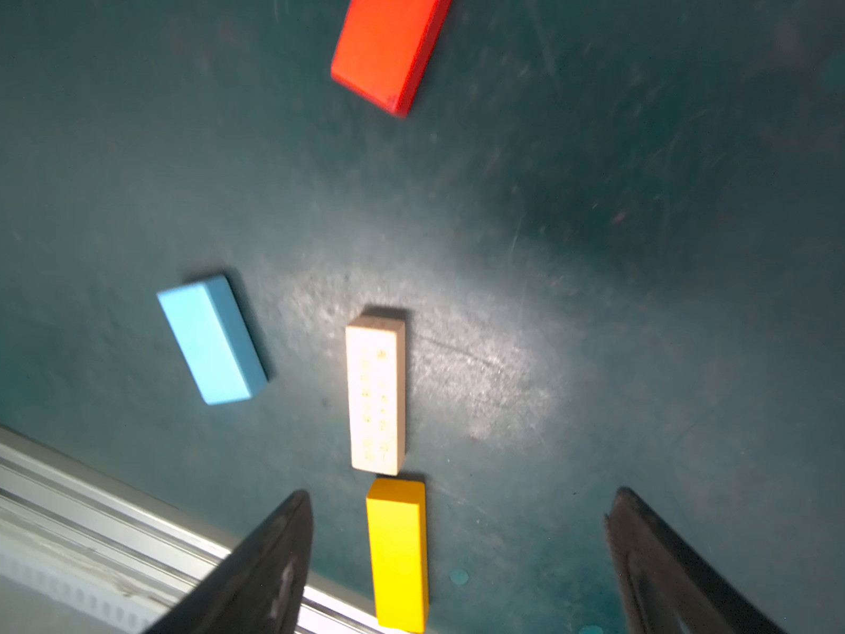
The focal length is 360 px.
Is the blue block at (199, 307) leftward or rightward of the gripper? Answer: left
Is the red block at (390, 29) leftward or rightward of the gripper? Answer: left
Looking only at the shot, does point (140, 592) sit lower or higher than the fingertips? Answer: lower
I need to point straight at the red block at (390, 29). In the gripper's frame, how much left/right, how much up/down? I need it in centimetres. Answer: left 2.2; up 11.5
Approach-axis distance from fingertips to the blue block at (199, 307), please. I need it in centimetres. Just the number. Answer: 9.0
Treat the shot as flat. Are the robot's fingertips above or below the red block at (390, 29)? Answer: below
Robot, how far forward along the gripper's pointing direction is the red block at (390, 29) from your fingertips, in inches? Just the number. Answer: 3.6
